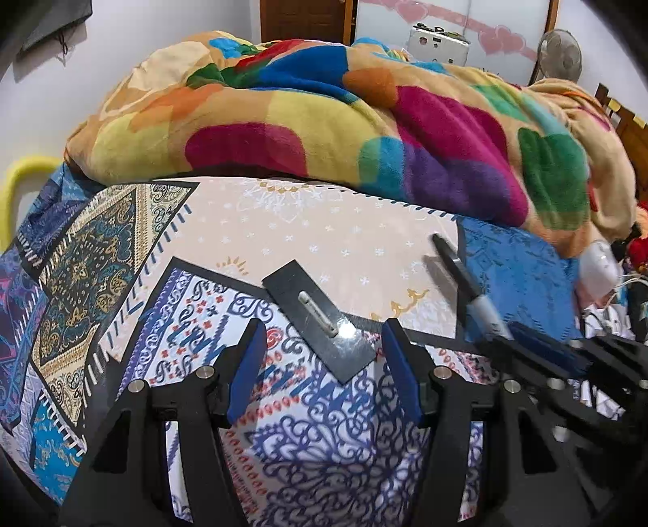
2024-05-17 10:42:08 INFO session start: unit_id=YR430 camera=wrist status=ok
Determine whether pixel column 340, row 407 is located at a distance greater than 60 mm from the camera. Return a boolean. True
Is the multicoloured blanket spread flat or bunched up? Bunched up
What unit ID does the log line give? The unit ID is YR430.
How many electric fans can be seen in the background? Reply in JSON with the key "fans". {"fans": 1}
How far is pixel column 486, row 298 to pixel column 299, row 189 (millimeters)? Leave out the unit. 150
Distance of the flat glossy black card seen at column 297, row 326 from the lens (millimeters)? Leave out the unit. 128
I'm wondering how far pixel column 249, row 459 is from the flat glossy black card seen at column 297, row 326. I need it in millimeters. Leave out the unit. 77
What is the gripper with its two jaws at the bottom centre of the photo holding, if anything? Nothing
